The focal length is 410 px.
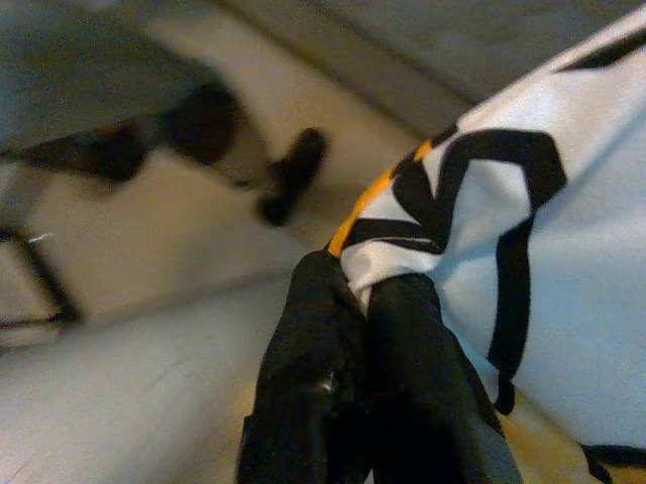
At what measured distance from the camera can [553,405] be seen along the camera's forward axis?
0.279ft

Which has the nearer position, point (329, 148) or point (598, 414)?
point (598, 414)

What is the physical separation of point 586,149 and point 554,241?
19mm

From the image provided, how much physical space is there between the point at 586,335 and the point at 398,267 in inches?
1.57

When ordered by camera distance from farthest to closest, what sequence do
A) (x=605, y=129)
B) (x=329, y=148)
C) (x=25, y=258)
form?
1. (x=25, y=258)
2. (x=329, y=148)
3. (x=605, y=129)

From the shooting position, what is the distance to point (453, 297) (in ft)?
0.292

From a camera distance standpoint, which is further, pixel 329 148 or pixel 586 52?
pixel 329 148

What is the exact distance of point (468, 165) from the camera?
0.241 feet

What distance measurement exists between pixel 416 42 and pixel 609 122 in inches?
14.87

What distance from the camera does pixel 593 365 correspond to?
0.080 metres

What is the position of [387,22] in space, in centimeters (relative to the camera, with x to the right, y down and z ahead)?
(6.5, -21.4, 40.6)

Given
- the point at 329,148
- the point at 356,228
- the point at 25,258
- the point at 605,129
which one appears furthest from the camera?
the point at 25,258

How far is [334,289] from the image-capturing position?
0.243 ft

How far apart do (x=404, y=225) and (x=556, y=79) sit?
0.036 metres

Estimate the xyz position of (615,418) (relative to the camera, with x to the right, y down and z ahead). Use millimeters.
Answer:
(58, 35, 80)

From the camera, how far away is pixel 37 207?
3.047ft

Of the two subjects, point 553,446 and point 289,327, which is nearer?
point 289,327

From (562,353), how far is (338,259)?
4.9 centimetres

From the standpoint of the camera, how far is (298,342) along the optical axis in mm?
64

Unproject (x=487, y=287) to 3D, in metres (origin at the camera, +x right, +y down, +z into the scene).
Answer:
(0.035, 0.010, 0.086)

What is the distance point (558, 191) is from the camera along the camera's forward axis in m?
0.070

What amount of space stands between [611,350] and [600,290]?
12 millimetres

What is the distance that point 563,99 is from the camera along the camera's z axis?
0.222ft
